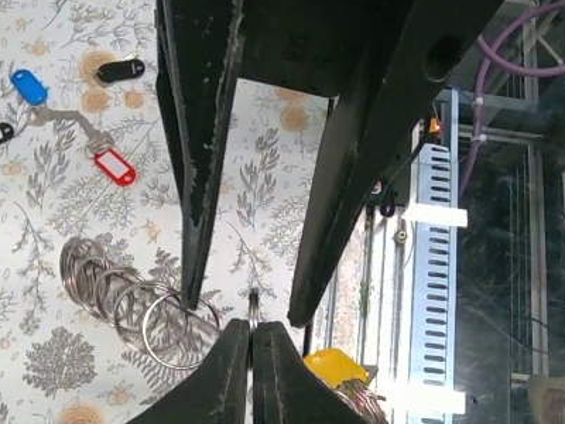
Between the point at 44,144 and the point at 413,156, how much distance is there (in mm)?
360

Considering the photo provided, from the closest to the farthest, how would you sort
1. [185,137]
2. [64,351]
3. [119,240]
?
[185,137] < [64,351] < [119,240]

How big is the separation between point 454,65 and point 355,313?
387 millimetres

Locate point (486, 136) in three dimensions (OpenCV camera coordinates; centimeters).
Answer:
(20.8, -7.6, 57.5)

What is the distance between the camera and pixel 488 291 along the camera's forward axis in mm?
508

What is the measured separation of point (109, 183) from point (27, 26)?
0.208 metres

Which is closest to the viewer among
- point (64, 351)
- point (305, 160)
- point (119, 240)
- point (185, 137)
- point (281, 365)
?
point (281, 365)

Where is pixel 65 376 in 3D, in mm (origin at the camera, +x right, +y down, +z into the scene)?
(-185, 140, 451)

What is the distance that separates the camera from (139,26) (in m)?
0.596

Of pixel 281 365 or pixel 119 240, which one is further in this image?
pixel 119 240

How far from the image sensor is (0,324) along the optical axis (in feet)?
1.521

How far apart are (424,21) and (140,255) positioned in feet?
1.374

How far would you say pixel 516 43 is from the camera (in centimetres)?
63.0

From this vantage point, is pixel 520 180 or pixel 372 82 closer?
pixel 372 82

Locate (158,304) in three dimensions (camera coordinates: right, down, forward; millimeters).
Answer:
(-109, 82, 477)

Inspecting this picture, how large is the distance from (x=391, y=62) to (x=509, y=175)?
0.479m

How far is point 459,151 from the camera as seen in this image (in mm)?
566

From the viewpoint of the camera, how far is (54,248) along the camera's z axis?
1.622 feet

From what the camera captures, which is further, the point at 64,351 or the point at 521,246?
the point at 521,246

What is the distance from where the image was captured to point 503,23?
63.7cm

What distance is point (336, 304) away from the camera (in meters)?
0.494

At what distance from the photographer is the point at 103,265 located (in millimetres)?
488

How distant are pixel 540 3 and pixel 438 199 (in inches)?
11.75
